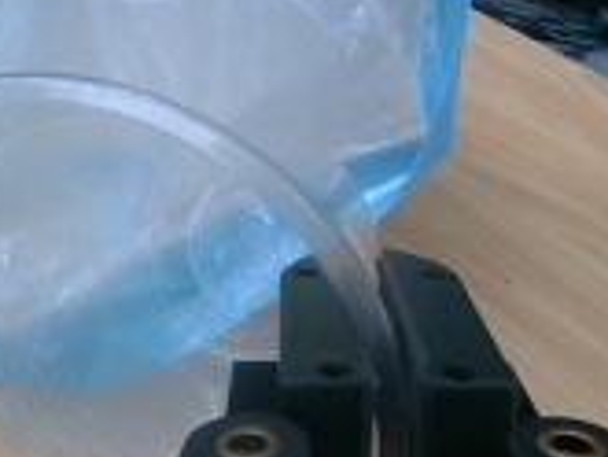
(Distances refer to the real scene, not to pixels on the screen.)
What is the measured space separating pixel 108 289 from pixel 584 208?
0.340m

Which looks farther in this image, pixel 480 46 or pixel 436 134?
pixel 480 46

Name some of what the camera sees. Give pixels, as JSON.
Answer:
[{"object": "clear round plastic lid", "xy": [57, 340]}, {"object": "clear bag", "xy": [57, 9]}]

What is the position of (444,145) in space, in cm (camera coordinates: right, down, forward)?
(3.4, -2.0, 20.1)

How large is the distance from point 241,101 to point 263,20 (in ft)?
0.059

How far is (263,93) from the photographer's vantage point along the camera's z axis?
175mm

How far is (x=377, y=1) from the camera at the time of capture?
172 millimetres

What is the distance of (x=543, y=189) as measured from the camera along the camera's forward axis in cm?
46.2

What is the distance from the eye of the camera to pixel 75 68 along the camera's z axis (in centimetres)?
16.8

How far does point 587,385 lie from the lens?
0.364 meters

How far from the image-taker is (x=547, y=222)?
44.2 centimetres

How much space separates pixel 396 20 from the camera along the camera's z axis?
0.177 meters

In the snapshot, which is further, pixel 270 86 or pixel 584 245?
pixel 584 245

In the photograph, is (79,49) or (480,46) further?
(480,46)

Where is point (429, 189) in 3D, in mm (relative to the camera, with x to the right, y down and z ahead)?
(71, -21, 462)

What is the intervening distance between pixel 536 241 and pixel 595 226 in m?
0.036

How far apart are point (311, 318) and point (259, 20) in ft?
0.296

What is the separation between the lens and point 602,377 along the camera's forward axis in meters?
0.366
